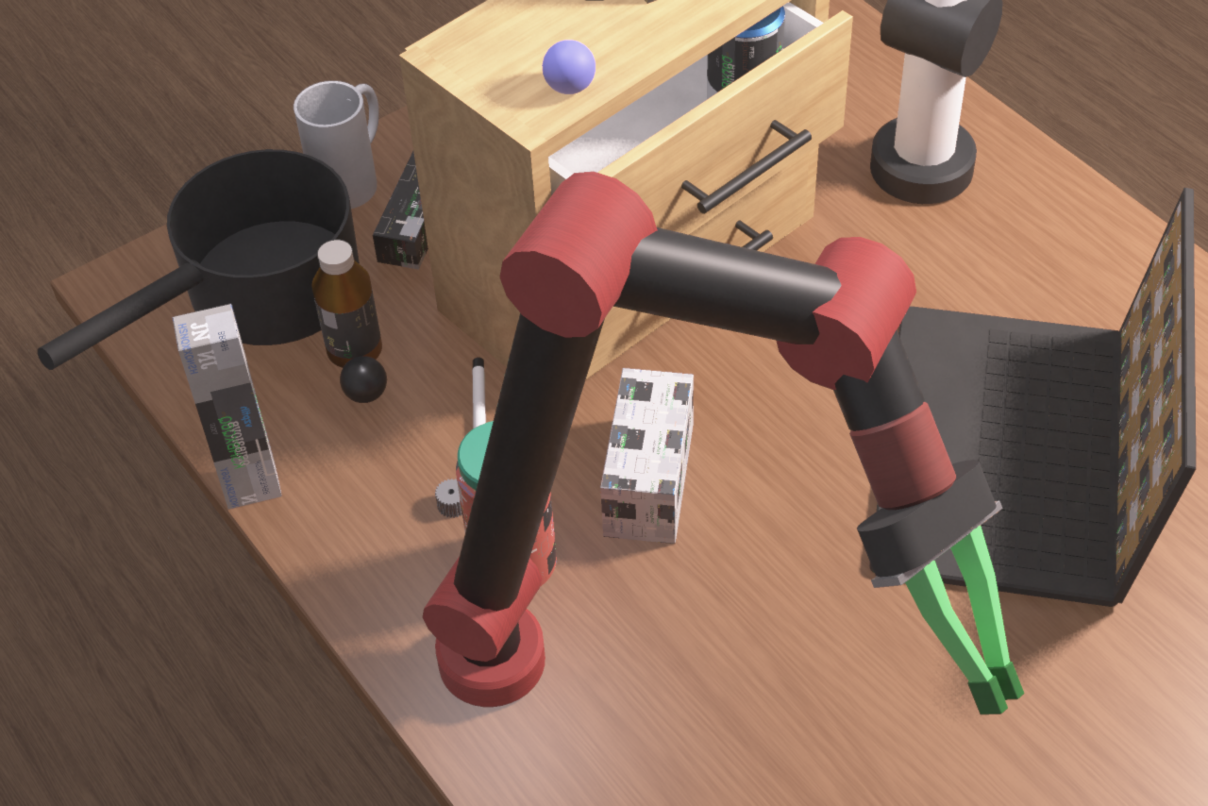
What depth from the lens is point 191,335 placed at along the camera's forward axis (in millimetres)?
1475

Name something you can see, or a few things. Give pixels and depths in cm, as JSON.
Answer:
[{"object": "box", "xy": [647, 456], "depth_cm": 155.9}, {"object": "bottle", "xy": [345, 305], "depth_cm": 166.1}]

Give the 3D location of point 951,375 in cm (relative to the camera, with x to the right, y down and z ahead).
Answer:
(31.4, -2.5, 168.2)

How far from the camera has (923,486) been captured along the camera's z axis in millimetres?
1162

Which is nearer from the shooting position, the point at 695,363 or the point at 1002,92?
the point at 695,363

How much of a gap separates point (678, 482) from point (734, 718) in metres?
0.204

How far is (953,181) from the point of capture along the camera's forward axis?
1.820m

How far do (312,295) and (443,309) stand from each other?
0.124 m

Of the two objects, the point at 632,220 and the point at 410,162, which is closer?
the point at 632,220

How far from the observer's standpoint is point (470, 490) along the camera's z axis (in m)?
1.460

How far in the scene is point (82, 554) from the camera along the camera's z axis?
9.089ft

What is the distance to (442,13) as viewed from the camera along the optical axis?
356.0 cm

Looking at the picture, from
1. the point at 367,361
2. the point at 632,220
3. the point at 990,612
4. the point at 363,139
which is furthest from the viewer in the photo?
the point at 363,139

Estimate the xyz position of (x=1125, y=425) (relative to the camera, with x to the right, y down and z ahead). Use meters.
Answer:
(0.450, 0.019, 1.605)

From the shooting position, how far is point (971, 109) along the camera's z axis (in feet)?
6.326

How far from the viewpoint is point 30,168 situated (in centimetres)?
331.8

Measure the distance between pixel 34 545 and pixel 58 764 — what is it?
0.384 meters

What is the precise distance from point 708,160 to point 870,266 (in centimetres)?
41.8
